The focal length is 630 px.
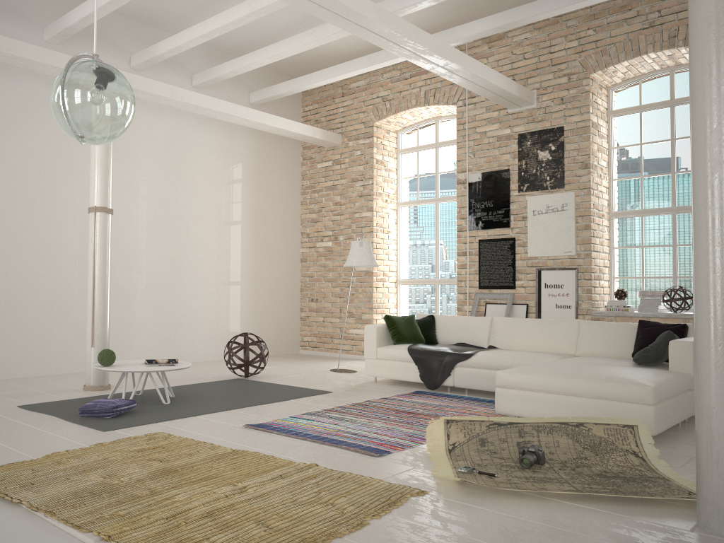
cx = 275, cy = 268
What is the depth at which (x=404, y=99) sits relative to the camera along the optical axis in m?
9.57

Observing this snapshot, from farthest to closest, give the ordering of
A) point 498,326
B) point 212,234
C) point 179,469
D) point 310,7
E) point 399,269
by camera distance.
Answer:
1. point 399,269
2. point 212,234
3. point 498,326
4. point 310,7
5. point 179,469

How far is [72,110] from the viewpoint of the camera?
11.9 ft

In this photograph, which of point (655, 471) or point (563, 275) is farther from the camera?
point (563, 275)

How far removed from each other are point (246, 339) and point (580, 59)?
5349 millimetres

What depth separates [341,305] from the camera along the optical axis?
405 inches

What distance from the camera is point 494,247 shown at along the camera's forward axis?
8.45 meters

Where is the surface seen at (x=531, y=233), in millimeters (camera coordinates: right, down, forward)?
(3294, -445, 8103)

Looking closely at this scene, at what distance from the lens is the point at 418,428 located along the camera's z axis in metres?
4.80

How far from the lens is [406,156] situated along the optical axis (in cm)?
1034

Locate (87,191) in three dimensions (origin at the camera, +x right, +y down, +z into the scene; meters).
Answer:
(-2.42, -0.99, 8.14)

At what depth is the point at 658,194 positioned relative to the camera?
7.74 metres

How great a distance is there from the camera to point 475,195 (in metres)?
8.67

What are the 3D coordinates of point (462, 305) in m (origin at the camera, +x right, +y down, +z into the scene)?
(2.61, 0.51, 8.78)

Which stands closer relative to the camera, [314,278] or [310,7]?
[310,7]

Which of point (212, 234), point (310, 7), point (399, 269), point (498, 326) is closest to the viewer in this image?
point (310, 7)

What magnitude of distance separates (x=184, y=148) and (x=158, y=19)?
179cm

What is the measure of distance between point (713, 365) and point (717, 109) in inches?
43.8

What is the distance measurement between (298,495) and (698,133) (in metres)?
2.52

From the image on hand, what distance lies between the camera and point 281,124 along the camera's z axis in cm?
941

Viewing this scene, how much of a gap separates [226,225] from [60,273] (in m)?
2.83

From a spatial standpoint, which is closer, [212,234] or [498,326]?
[498,326]

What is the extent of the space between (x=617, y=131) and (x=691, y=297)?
2.38 meters
